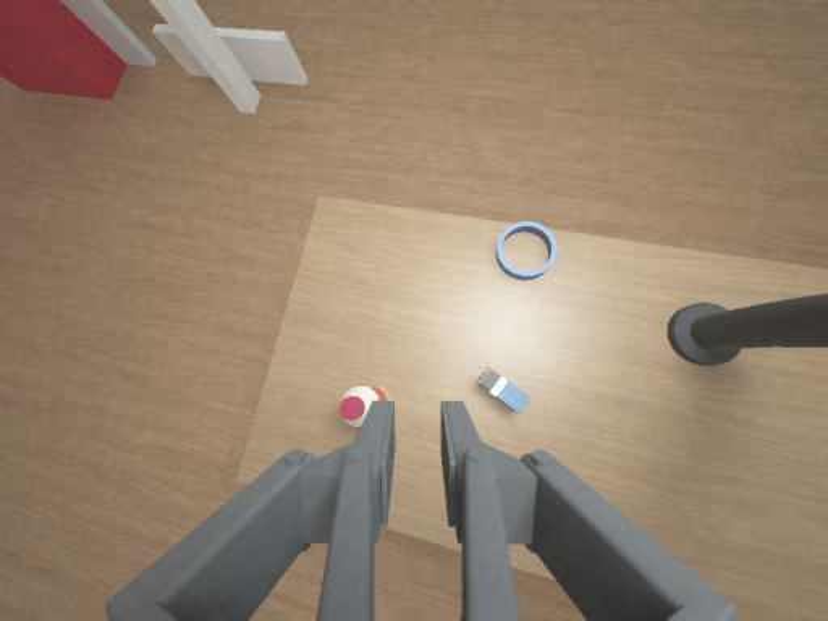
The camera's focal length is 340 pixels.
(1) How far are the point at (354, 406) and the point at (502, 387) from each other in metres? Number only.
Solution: 0.208
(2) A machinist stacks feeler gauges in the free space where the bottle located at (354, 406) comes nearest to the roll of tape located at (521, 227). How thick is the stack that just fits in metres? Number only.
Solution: 0.272
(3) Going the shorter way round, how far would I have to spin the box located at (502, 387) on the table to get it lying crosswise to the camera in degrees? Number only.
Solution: 38
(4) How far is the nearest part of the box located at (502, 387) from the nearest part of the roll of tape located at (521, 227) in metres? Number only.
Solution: 0.152
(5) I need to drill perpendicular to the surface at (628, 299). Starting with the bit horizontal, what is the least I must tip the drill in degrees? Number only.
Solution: 90
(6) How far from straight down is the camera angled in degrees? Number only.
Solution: 14
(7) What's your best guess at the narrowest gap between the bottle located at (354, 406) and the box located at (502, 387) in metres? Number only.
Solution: 0.139
